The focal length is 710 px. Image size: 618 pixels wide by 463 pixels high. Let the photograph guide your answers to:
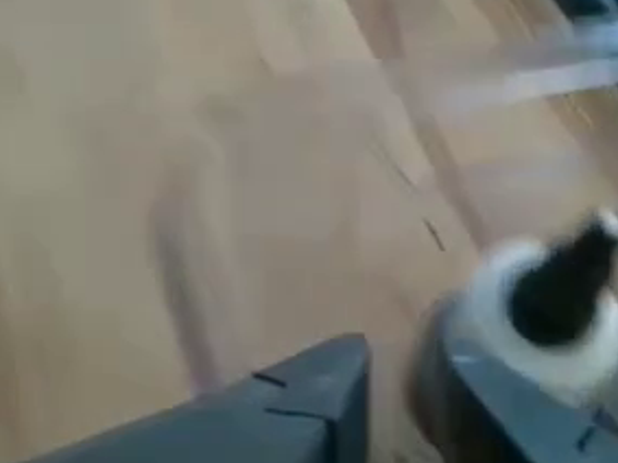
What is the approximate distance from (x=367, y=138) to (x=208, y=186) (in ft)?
0.206

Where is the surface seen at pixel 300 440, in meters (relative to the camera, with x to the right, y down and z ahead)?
(-0.001, 0.021, 0.070)

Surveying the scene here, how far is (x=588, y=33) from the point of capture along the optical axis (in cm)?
30.5

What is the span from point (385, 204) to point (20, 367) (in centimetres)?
12.8

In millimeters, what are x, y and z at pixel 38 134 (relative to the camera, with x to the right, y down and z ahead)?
(-95, -34, 255)

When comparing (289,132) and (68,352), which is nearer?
(68,352)

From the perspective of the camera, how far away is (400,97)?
278 mm

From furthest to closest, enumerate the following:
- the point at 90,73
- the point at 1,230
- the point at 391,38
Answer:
the point at 391,38 > the point at 90,73 > the point at 1,230

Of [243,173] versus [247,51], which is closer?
[243,173]

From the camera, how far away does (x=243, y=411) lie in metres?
0.077

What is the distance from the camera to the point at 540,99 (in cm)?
28.4

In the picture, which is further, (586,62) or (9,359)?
(586,62)

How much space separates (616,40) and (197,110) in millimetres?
180

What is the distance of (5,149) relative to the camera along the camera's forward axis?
25.0 centimetres

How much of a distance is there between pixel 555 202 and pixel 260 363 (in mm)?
124

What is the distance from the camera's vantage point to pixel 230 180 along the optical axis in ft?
0.819

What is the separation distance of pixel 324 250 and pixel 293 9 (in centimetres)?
12.0

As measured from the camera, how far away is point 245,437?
0.069 m

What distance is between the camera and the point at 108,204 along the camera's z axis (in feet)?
0.789

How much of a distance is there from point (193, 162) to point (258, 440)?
0.193 metres

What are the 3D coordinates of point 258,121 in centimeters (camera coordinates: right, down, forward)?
(-1.8, -4.1, 26.6)

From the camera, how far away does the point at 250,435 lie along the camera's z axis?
0.070 metres

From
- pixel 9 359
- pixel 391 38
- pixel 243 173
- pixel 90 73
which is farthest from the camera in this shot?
pixel 391 38
